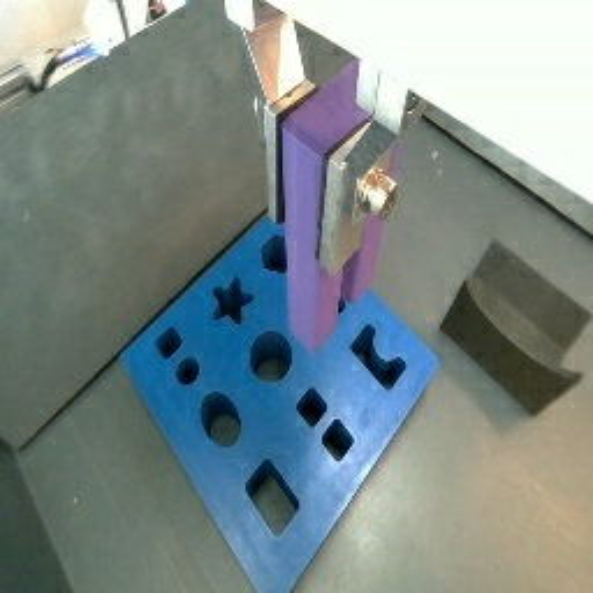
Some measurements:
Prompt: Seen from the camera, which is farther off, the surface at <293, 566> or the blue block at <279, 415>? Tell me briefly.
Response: The blue block at <279, 415>, I'd say.

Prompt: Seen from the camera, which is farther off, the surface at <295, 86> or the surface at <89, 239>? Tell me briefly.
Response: The surface at <89, 239>, I'd say.

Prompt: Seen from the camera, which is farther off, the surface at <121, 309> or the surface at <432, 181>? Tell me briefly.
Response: The surface at <432, 181>, I'd say.

